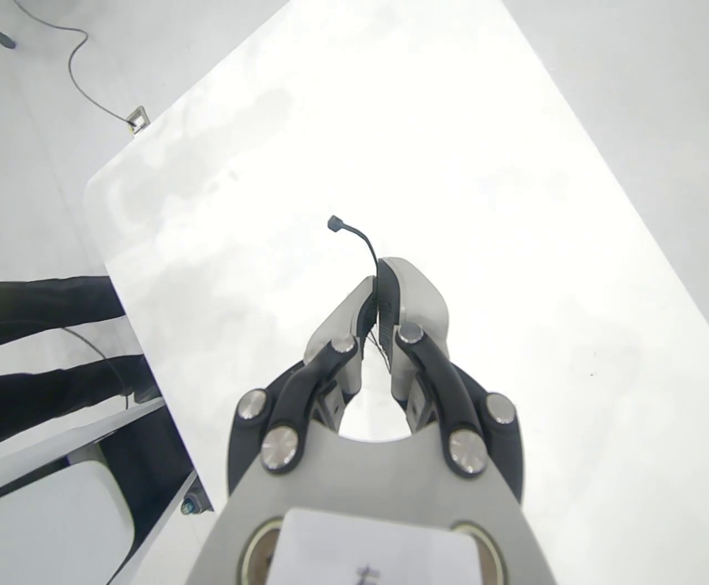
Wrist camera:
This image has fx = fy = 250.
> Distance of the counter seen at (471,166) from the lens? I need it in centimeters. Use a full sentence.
The counter seen at (471,166) lies at roughly 25.3 cm from the camera.
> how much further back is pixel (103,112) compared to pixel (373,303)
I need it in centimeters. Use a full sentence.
How much farther pixel (103,112) is than pixel (373,303) from the camera: 112.1 cm.
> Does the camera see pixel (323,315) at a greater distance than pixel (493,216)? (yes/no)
Yes.
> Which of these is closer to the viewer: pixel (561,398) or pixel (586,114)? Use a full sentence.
Comparing pixel (561,398) and pixel (586,114), the smaller distance from the camera belongs to pixel (561,398).
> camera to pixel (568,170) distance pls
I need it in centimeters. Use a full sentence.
Relative to the camera, pixel (568,170) sits at a depth of 23.5 cm.
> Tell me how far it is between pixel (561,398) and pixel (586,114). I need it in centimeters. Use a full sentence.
The Euclidean distance from pixel (561,398) to pixel (586,114) measures 96.4 cm.
